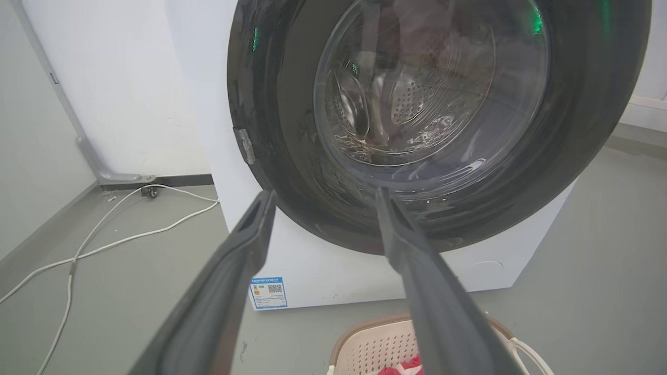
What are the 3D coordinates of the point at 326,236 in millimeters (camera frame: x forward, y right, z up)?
(420, -9, -92)

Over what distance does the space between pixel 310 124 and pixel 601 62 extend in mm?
370

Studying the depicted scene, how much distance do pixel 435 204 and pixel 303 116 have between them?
25.8 cm

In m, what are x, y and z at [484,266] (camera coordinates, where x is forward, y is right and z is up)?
(0.558, 0.338, -0.192)

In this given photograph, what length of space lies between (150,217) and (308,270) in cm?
77.0

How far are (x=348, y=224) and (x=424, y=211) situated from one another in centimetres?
12.7

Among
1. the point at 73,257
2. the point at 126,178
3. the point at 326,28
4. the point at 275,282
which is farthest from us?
the point at 126,178

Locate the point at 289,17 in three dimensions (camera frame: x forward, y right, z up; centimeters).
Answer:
(26.6, -4.5, 17.2)

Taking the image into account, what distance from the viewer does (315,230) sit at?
0.412 meters

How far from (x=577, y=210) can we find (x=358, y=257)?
0.895 meters

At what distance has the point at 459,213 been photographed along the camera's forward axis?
0.415 meters

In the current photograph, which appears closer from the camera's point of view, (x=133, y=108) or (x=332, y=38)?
(x=332, y=38)

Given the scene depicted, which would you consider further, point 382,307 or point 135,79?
point 135,79

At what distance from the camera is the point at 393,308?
1.997 feet

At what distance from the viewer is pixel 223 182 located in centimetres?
39.1

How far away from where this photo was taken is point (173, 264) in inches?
29.79

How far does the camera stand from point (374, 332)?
422 mm

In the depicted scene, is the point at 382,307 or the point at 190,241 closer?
the point at 382,307

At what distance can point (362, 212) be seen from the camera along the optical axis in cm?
41.7

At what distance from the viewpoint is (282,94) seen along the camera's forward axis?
1.012 ft

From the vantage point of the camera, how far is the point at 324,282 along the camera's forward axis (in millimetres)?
548

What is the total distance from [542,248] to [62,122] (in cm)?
164.2

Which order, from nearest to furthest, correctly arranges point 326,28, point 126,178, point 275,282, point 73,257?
1. point 326,28
2. point 275,282
3. point 73,257
4. point 126,178
